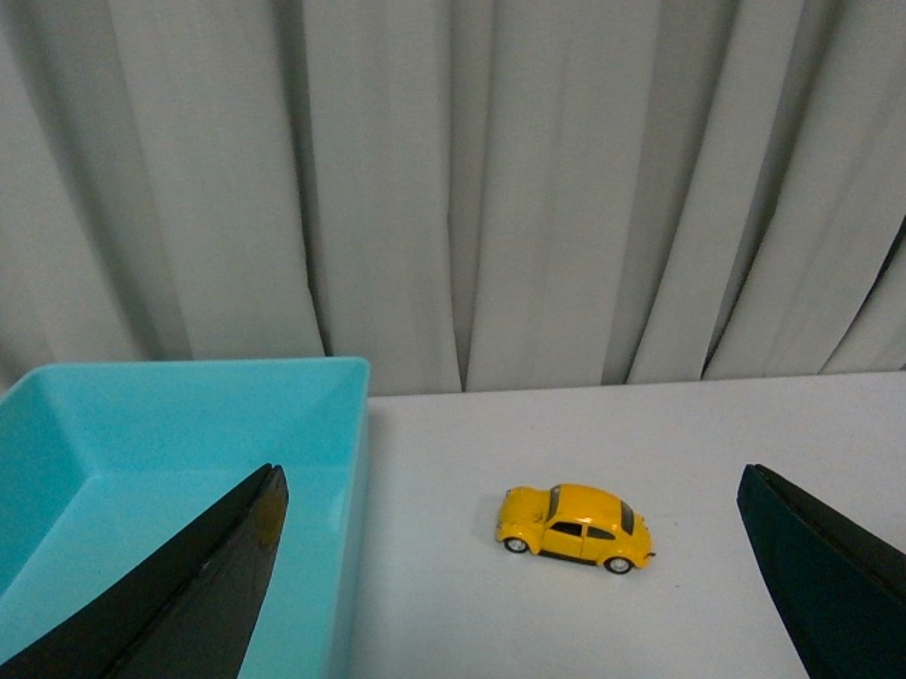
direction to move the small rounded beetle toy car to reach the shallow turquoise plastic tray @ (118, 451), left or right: left
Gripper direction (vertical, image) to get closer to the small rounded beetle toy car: down.
